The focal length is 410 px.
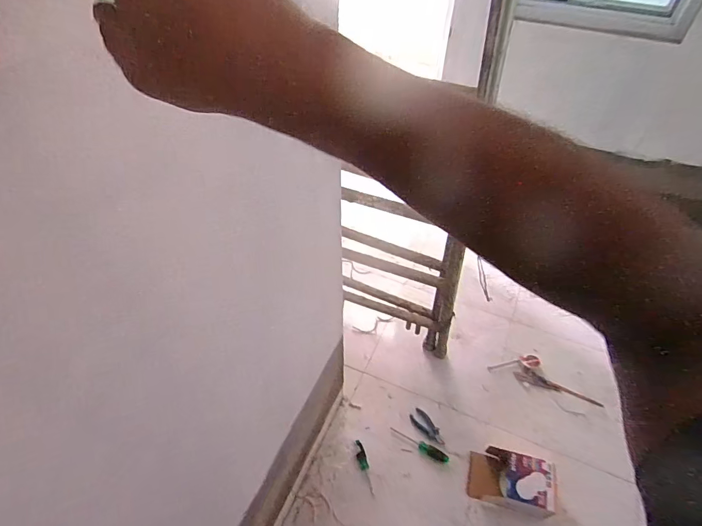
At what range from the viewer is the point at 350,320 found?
2.089m

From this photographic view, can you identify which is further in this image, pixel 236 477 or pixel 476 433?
pixel 476 433

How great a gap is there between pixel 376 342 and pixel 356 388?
10.87 inches

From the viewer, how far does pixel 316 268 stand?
0.946 m

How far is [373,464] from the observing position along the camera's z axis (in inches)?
62.97

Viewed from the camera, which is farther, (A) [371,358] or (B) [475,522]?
(A) [371,358]

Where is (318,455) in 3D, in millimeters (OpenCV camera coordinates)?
(-124, 750, 1602)

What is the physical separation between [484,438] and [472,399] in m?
0.185

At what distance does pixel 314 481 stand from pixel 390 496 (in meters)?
0.288

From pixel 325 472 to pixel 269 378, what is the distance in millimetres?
846

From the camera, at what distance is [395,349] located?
6.583 ft

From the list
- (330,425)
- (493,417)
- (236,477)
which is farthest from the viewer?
(493,417)

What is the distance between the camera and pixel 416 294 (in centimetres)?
233.1

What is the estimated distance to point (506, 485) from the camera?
1.505m

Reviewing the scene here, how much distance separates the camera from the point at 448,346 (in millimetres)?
1998

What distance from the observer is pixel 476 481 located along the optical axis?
1.554 m

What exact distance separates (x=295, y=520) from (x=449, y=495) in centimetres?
57.0

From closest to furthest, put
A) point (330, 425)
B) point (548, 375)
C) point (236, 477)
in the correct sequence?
point (236, 477) → point (330, 425) → point (548, 375)

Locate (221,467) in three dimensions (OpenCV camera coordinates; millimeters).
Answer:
(-269, 428, 862)

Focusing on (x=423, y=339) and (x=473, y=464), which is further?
(x=423, y=339)

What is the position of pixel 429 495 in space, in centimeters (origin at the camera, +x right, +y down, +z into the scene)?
(29.3, 87.2, 154.3)

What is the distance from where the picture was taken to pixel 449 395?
1970 mm

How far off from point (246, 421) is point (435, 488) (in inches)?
39.47
